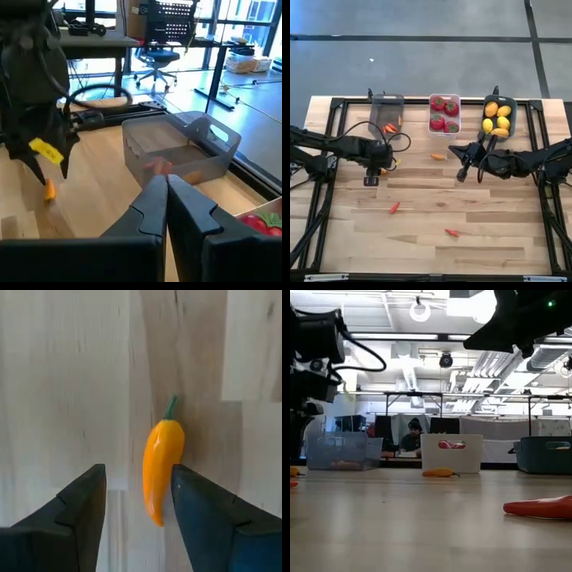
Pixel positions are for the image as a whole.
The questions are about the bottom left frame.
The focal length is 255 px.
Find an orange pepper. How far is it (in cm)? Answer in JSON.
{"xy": [162, 469], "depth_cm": 12.0}
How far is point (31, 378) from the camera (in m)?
0.133
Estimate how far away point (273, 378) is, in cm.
11.8
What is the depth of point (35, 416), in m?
0.136
